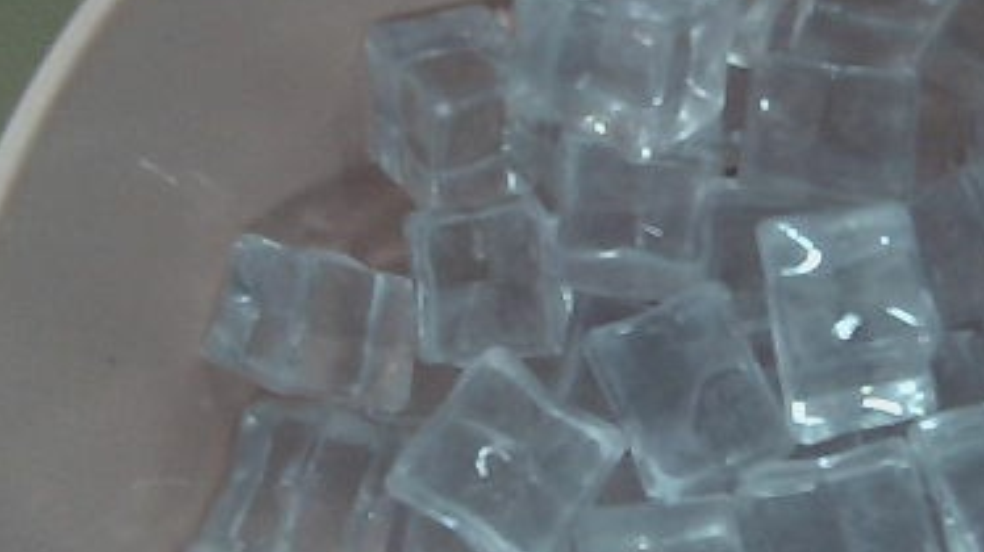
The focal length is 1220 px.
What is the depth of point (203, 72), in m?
0.154
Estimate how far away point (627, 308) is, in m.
0.168
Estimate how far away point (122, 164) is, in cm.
15.0
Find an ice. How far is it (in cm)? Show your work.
Location: (314, 324)
Opposite edges: (219, 303), (414, 345)
Size in the image = sqrt((414 - 219)^2 + (345 - 303)^2) = 199 px
Actual size: about 2.7 cm
Distance from the camera = focal length * actual size / size in the image = 1220 * 2.7 / 199 = 16.6 cm
